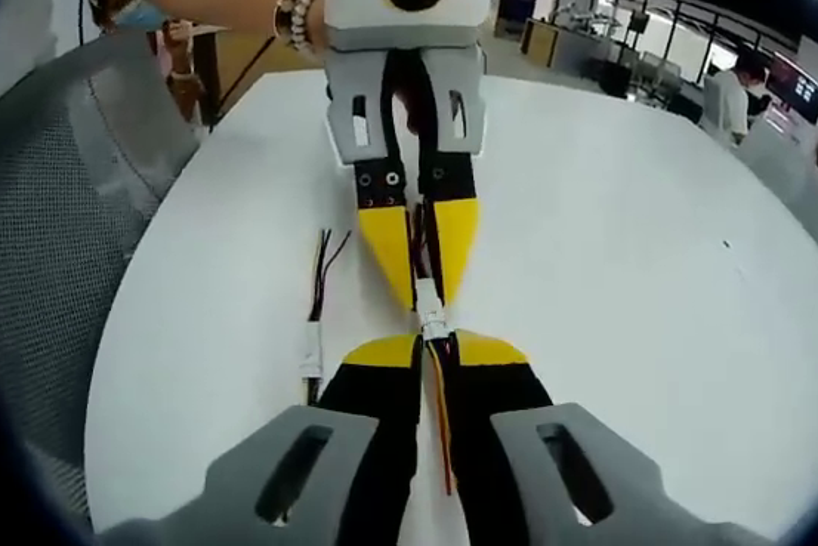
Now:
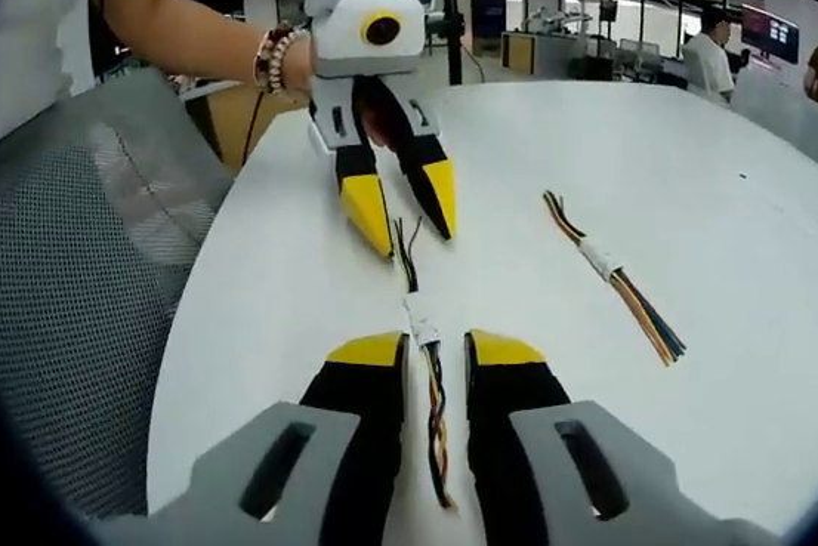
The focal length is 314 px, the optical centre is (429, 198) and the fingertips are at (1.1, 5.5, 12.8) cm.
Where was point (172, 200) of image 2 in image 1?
[140, 160]
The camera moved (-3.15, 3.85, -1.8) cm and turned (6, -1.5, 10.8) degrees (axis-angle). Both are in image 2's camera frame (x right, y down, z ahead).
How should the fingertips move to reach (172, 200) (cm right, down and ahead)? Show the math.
In image 1: (140, 160)
Lens distortion: too large to triangulate
Depth by eye ≈ 21.0 cm
Right of the camera ≈ -22.9 cm
Down from the camera ≈ 0.2 cm
Offset = (right, down, depth) - fingertips = (-22.9, 0.2, 21.0) - (1.1, 5.5, 12.8) = (-24.0, -5.3, 8.2) cm
Between the fingers? no
